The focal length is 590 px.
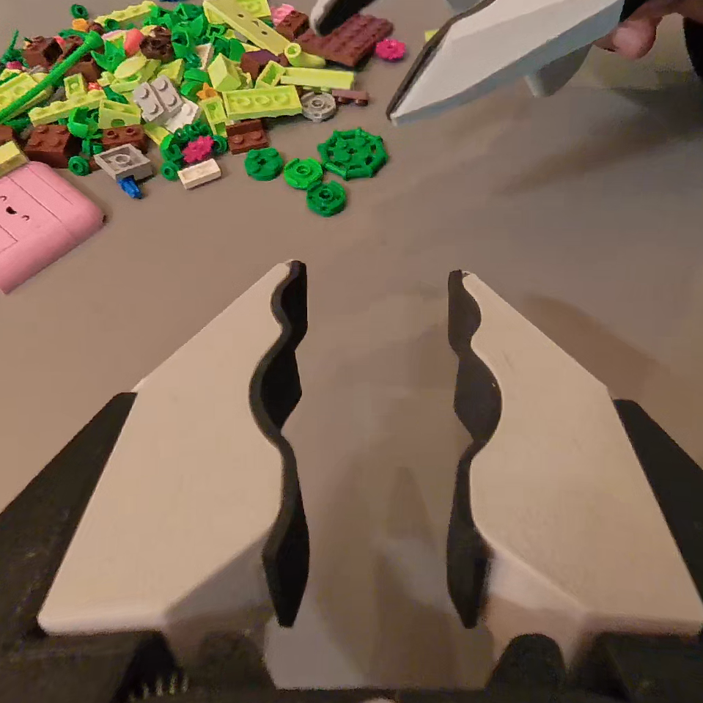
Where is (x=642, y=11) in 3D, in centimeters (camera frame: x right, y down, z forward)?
(9.4, -11.0, 18.2)

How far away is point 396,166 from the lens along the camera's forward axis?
0.250 m

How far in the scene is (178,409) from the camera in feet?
0.307

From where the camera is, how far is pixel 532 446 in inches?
3.30

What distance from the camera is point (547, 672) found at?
2.28 inches

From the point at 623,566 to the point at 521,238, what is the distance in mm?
178

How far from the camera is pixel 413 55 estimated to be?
28.8 cm

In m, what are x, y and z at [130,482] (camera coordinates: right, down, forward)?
(-0.029, 0.017, 0.081)

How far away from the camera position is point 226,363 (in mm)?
103

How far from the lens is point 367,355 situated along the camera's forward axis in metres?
0.205

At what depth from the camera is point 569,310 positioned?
0.210 meters

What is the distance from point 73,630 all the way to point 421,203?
8.05 inches

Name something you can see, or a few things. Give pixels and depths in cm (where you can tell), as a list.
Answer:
- grey table (523, 240): 22.7 cm
- brown plate (348, 39)
